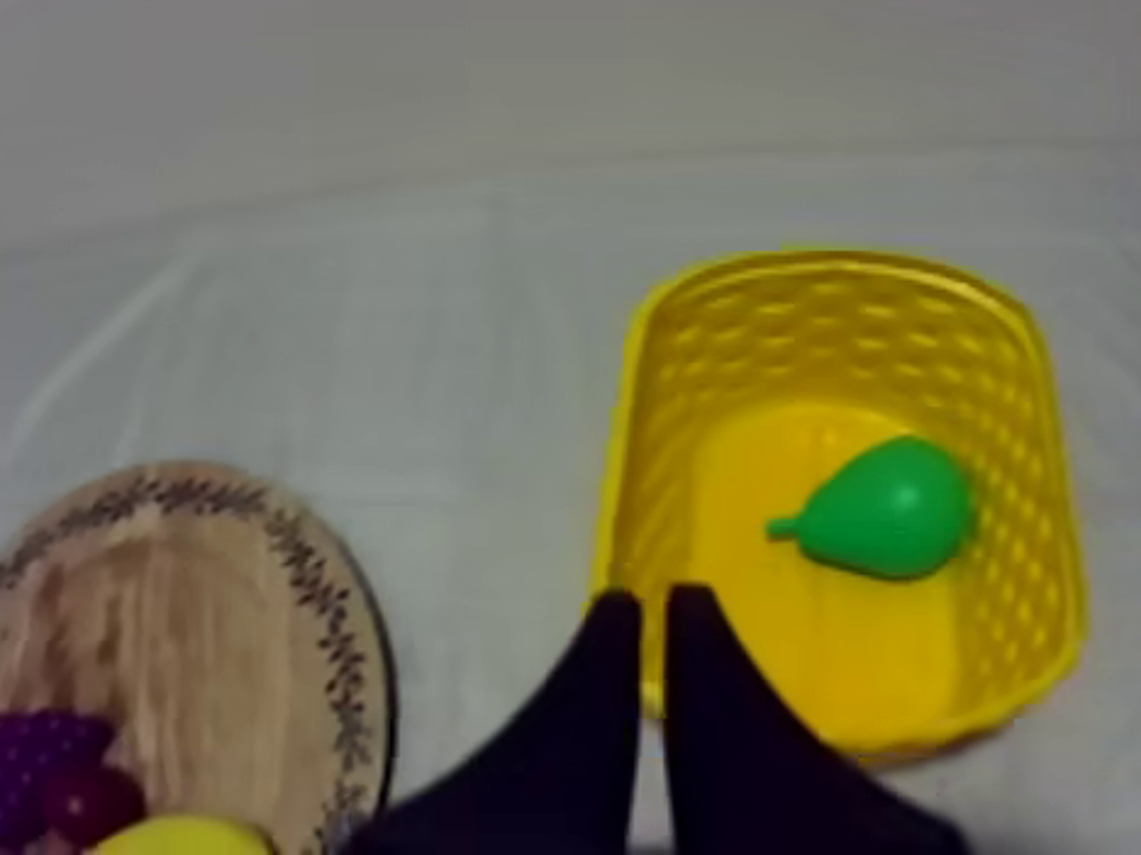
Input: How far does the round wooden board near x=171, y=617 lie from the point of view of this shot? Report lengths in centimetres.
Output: Roughly 43.9 centimetres from the viewpoint.
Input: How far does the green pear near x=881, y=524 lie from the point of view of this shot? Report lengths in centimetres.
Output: Roughly 41.3 centimetres from the viewpoint.
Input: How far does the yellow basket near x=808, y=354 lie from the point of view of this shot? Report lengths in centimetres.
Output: Roughly 46.9 centimetres from the viewpoint.
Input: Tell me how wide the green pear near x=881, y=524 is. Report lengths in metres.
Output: Somewhere near 0.074 metres.
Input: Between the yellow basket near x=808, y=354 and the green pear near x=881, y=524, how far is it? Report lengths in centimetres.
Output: About 9.9 centimetres apart.
